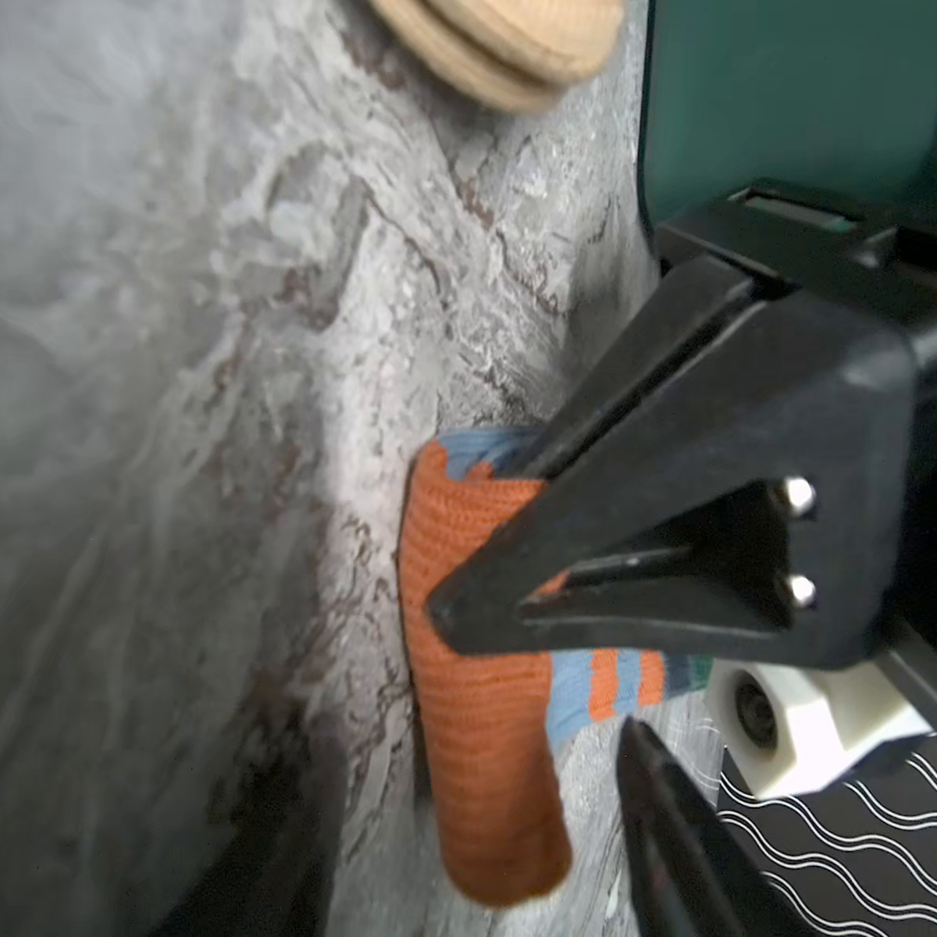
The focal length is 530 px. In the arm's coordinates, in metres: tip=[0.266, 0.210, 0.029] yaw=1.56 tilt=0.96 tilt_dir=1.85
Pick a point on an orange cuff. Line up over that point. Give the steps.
Orange cuff: at (488, 730)
Going straight down, the gripper lands at: (384, 705)
Gap right in the image ≈ 0.010 m
Gap up in the image ≈ -0.002 m
Image right, in the arm's axes = (cos(yaw), sin(yaw)) = (cos(1.56), sin(1.56)) = (0.011, 1.000)
Image up, in the arm's axes = (-sin(yaw), cos(yaw)) = (-1.000, 0.011)
Move = gap right × image right + gap up × image up = 0.010 × (0.011, 1.000) + (-0.002) × (-1.000, 0.011) = (0.002, 0.010) m
New position = tip + move = (0.266, 0.210) + (0.002, 0.010) = (0.268, 0.220) m
Length of the move = √(0.002² + 0.010²) = 0.010 m
Lined up before the move (within 0.02 m)? 0.010 < 0.02, so yes
